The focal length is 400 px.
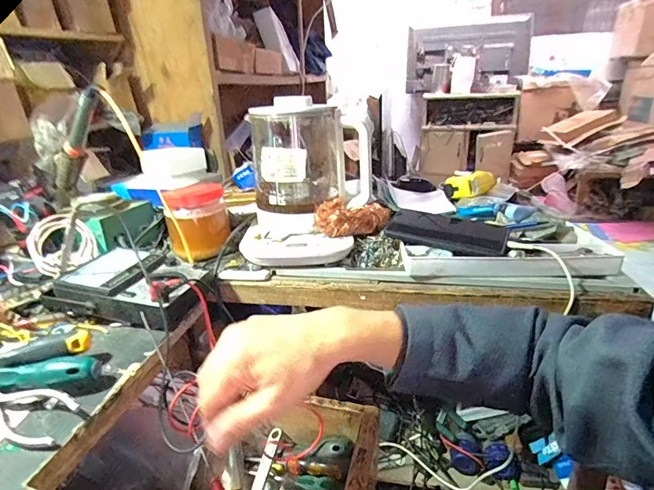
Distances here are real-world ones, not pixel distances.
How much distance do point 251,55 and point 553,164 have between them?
1958mm

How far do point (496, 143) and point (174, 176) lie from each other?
236.5cm

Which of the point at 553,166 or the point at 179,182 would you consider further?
the point at 553,166

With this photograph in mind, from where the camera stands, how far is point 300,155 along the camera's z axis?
0.779 meters

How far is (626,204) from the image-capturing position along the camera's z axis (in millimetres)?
2050

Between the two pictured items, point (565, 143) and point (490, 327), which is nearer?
point (490, 327)

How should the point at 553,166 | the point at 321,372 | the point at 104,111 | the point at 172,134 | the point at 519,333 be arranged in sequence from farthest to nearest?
the point at 553,166 → the point at 172,134 → the point at 104,111 → the point at 519,333 → the point at 321,372

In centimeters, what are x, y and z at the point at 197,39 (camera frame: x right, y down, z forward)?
(-32.0, -50.8, 97.6)

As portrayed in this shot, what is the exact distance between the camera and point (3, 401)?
0.367 metres

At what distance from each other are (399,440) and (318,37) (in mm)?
1703

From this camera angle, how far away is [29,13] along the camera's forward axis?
0.744 meters

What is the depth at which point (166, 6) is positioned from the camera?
3.147 ft

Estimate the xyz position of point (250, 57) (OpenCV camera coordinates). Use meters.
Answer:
(-0.251, -0.614, 1.291)

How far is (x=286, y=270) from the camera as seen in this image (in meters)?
0.563

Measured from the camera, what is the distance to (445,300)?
507 mm

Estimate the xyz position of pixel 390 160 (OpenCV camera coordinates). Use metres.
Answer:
(0.426, -0.566, 2.658)

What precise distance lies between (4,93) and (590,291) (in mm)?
893

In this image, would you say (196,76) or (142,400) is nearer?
(142,400)

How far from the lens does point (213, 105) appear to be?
104.8 cm

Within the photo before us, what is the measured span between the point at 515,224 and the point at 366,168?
23.7cm

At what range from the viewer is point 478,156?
2.690 meters

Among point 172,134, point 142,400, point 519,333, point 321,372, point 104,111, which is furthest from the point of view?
point 172,134

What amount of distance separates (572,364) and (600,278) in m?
0.228
